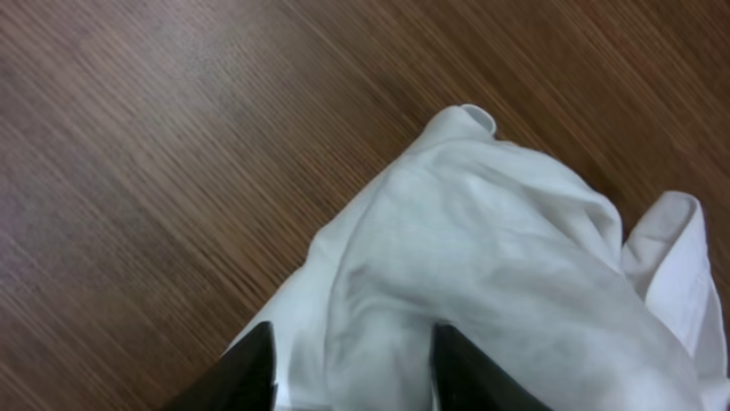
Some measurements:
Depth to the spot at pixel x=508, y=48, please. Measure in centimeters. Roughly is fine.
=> I'd estimate 18 cm.
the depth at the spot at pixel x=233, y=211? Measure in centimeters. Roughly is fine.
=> That's 16 cm.
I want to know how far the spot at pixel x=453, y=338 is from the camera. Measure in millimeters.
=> About 82 mm from the camera.
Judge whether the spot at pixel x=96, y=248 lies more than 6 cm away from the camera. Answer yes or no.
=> yes
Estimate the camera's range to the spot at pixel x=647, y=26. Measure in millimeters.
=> 192 mm or so.
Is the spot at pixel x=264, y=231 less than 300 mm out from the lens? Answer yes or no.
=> yes
